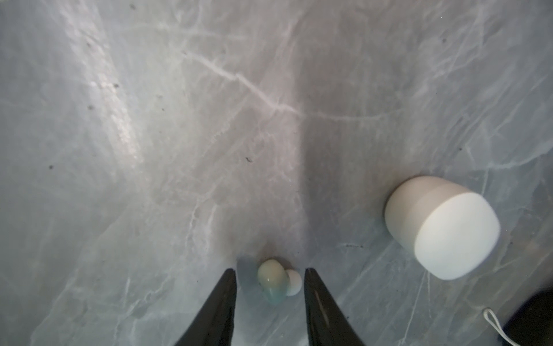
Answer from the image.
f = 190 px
Prompt: How far back from the lens is the grey marble tabletop at (179, 134)?
Response: about 7.6 cm

Prompt: Where along the depth axis is the white charging case at (440, 227), counting from the camera?
Response: about 8.8 cm

Prompt: Please verify whether the lens is less than 4.8 cm from the mint earbud at (272, 283). Return a boolean.
Response: false

Prompt: How far apart are the white charging case at (440, 227) and the mint earbud at (272, 283) in real space, point to point?
Response: about 8.3 cm

